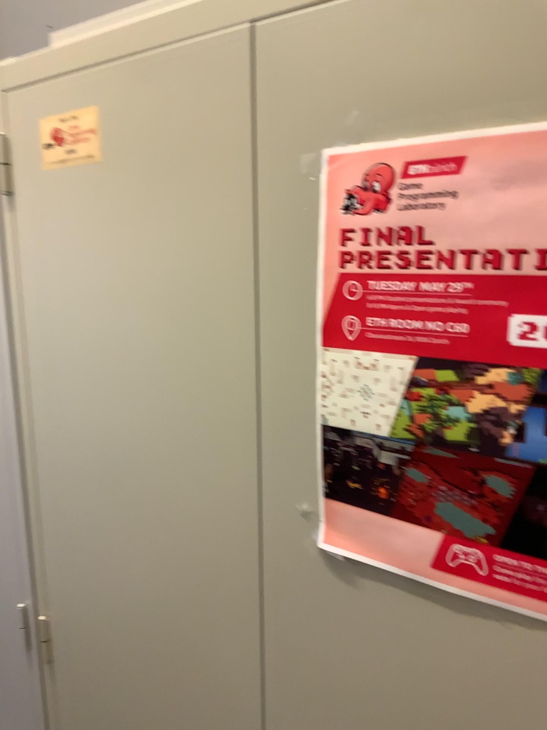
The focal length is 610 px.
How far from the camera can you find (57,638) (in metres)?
1.05

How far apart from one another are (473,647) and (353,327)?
0.33 meters

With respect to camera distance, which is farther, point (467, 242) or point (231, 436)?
point (231, 436)

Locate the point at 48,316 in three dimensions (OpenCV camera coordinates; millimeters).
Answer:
(-339, -61, 917)

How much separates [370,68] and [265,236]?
20 cm

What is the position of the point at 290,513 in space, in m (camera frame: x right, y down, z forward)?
(0.02, 0.18, 0.70)

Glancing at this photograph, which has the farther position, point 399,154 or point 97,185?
point 97,185

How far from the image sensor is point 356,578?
0.65 meters

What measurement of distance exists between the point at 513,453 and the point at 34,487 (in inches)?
31.7

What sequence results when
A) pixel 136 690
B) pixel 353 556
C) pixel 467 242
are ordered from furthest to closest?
pixel 136 690, pixel 353 556, pixel 467 242

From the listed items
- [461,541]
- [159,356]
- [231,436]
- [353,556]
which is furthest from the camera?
[159,356]

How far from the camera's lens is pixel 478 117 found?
51 cm

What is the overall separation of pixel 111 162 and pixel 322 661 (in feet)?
2.19

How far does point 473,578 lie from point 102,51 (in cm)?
75

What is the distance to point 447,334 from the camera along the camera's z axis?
0.54 metres

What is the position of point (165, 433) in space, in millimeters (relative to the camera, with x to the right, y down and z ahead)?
(-142, 101, 804)

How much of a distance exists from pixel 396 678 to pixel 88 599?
1.78 ft

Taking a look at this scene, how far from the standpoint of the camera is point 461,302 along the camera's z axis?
53 centimetres

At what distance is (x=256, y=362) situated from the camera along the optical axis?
694 millimetres

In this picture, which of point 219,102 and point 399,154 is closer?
point 399,154

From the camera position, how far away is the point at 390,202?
56 cm

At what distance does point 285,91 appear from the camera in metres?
0.61

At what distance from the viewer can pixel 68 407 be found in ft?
3.04
